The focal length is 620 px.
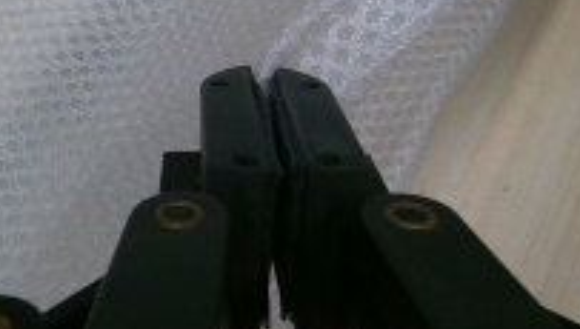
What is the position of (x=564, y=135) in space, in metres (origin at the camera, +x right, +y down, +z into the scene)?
(0.070, -0.008, 0.168)

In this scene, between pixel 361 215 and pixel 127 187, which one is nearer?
pixel 361 215

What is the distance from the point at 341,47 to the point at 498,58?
0.069 meters

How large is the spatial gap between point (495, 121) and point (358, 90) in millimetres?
54

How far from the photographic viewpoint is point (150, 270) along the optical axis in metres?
0.066

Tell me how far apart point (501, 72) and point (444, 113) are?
0.068 ft

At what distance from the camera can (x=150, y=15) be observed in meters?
0.150

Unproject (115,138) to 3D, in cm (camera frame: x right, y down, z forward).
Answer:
(-3.9, -0.6, 13.5)

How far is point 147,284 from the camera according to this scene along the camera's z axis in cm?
6.4

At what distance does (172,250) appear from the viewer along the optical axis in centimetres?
6.9

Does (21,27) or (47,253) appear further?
(21,27)

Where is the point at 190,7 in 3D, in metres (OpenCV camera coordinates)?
(-0.025, -0.040, 0.152)

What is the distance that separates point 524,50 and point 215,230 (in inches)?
5.02

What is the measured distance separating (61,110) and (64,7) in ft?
0.090

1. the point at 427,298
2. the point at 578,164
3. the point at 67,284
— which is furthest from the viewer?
the point at 578,164

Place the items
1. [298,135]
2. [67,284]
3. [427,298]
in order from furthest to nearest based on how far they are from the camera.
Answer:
[67,284], [298,135], [427,298]

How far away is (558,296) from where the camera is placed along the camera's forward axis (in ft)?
0.513

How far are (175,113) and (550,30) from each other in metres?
0.106

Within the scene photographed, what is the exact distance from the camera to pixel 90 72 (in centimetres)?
14.2

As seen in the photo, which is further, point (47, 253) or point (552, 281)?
point (552, 281)

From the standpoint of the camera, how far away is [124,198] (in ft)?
0.426

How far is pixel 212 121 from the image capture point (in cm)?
9.5

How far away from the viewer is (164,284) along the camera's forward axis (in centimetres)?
6.4
